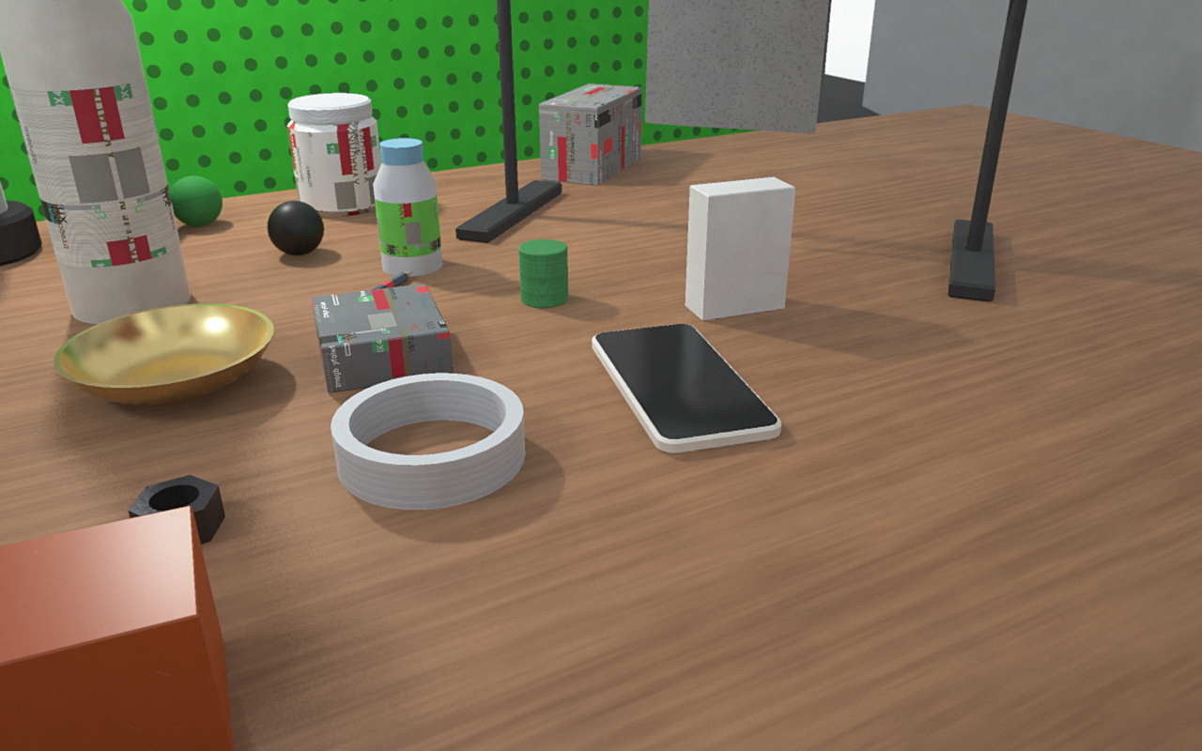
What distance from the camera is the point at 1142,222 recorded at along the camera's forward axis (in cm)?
81.8

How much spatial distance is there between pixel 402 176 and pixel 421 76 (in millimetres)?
676

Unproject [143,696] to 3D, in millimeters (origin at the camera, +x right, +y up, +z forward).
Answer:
(-135, -95, 277)

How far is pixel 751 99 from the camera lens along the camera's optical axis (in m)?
0.72

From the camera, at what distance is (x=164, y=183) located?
0.62 metres

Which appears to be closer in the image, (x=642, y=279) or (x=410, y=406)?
(x=410, y=406)

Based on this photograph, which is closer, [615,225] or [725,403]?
[725,403]

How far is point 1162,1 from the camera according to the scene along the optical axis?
294.6cm

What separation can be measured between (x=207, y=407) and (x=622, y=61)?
1.06 meters

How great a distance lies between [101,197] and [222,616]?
1.130ft

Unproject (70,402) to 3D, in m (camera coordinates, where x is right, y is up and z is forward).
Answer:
(-0.295, -0.015, 0.524)

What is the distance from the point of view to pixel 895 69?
4.86 meters

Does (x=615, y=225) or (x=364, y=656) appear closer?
(x=364, y=656)

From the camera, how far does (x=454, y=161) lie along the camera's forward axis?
135.7 centimetres

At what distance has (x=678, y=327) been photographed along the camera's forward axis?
59.5cm

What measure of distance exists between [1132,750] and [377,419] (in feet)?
1.16

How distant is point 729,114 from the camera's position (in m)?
0.73
